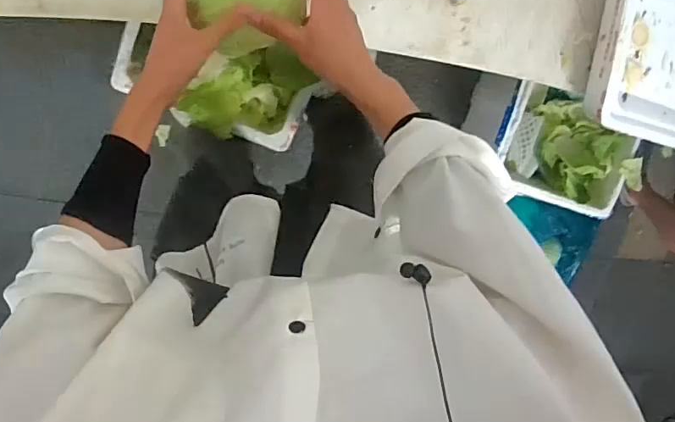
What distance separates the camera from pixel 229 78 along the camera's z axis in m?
1.061

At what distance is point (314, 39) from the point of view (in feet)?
1.611

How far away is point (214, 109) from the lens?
41.82 inches

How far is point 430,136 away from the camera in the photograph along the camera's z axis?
1.475 feet

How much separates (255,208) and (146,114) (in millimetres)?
183

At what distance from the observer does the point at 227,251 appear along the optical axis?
1.732 ft

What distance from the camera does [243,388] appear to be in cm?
29.3

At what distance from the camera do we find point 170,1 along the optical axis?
483mm

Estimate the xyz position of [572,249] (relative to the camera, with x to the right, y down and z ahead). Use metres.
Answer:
(0.787, 0.132, 1.602)

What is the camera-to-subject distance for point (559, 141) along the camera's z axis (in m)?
1.300

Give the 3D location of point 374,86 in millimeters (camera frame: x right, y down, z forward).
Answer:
(37, -116, 481)

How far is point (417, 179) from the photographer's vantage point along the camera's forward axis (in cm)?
46.4

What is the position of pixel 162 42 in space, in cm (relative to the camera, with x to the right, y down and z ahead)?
(-16.5, -16.4, 46.4)

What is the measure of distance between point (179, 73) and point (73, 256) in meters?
0.202
